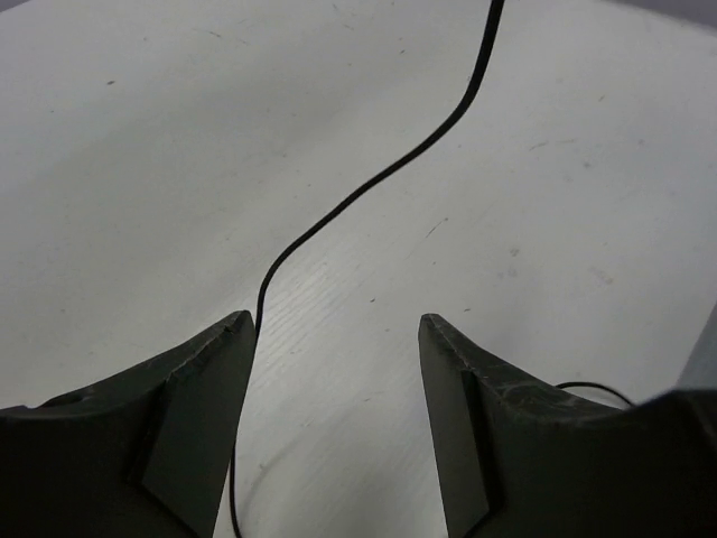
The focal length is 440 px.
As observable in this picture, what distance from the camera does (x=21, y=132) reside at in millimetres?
363

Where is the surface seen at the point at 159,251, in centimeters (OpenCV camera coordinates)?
(-12.5, -1.4, 28.7)

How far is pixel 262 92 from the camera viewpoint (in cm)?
37.8

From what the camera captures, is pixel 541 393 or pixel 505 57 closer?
pixel 541 393

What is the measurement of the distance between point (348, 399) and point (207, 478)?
0.126m

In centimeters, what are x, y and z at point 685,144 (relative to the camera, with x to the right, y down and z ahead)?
(24.5, -9.4, 31.7)

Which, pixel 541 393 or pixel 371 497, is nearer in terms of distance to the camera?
pixel 541 393

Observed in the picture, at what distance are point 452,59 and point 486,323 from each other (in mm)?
263

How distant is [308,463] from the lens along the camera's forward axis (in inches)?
8.28

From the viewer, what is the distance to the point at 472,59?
38.9cm

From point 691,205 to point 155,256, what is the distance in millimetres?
353

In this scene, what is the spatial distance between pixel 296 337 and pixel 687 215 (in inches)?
10.28

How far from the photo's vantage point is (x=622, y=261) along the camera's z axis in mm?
264

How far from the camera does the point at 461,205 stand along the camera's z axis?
0.971ft

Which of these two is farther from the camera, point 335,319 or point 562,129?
point 562,129

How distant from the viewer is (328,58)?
0.401 meters

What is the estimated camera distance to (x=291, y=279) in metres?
0.270
